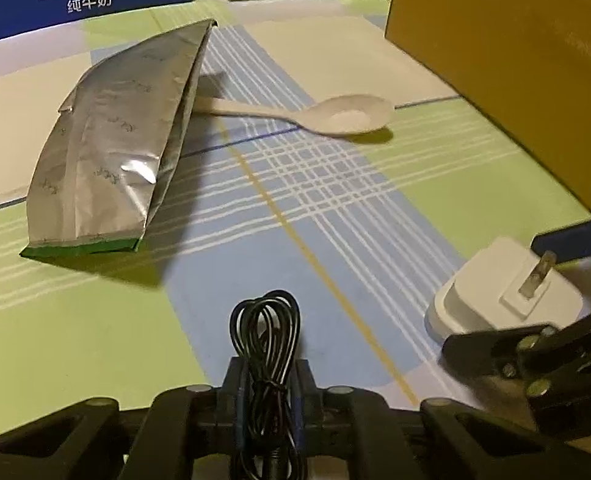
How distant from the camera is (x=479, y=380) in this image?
179 millimetres

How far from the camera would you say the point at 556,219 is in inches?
10.40

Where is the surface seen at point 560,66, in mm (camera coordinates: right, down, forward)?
(181, -119, 256)

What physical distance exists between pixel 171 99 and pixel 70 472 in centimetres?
19.2

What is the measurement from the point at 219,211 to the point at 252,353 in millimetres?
100

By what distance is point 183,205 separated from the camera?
0.762ft

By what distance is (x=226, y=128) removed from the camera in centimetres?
28.2

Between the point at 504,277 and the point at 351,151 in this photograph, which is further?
the point at 351,151

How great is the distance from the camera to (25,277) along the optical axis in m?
0.19

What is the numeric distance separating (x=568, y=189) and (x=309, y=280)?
0.714ft

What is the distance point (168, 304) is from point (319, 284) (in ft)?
0.22

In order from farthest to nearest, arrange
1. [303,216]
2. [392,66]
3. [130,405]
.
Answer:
1. [392,66]
2. [303,216]
3. [130,405]

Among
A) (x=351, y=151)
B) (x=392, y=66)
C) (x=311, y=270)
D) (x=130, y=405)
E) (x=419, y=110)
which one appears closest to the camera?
(x=130, y=405)

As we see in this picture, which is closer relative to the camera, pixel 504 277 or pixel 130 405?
pixel 130 405

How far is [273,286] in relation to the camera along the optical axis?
0.20 m

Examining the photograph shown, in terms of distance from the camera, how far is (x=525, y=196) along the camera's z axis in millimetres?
276

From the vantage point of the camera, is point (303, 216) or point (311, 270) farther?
point (303, 216)

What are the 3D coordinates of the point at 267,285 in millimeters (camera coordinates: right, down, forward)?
(-12, 20, 204)

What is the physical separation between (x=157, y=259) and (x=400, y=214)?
13.1 centimetres

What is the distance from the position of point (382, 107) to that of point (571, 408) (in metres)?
0.23

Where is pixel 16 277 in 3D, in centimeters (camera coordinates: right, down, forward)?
(-13.3, 1.7, 18.8)

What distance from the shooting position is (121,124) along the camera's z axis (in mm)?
202

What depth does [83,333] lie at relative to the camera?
174 millimetres
